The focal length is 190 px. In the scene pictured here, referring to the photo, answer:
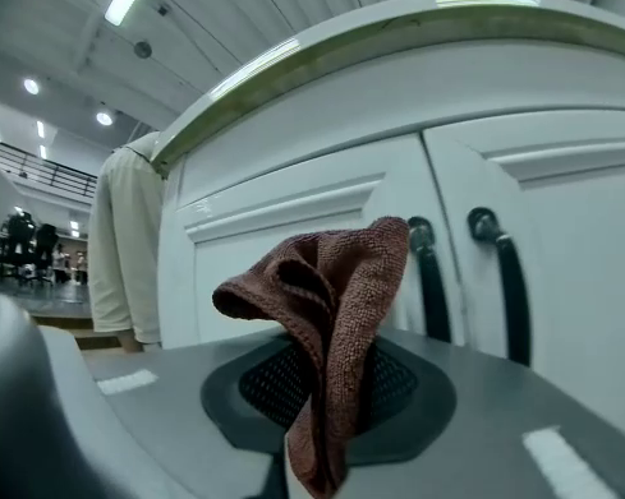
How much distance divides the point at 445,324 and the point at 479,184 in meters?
0.083

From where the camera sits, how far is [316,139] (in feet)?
0.462

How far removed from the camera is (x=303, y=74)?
0.472ft

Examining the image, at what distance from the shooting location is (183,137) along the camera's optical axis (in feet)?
0.718

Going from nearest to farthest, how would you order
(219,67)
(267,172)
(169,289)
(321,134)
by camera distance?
(321,134) < (267,172) < (169,289) < (219,67)

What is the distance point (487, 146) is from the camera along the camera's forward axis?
3.17 inches

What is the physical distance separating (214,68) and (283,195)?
2798mm

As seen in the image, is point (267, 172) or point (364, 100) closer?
point (364, 100)

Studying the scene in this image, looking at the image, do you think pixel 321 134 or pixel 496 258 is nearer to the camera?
pixel 496 258

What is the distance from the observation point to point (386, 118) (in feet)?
0.374

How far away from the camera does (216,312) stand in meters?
0.185

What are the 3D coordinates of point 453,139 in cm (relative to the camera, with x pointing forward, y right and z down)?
(9.2, 8.9, -7.0)

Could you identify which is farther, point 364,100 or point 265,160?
point 265,160

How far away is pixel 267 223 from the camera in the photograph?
0.161 metres

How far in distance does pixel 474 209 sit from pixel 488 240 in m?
0.019

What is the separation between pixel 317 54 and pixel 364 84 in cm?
5.5

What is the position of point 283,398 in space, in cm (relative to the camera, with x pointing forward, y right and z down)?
(7.7, -1.5, 6.7)

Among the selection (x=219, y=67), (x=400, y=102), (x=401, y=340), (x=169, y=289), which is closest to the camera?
(x=401, y=340)

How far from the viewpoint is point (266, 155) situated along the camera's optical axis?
0.165 m

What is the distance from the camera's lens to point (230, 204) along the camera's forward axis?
7.12 inches

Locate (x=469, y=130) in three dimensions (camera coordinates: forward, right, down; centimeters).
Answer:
(8.6, 10.1, -7.6)

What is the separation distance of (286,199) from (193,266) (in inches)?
5.54

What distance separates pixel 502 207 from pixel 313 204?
124mm
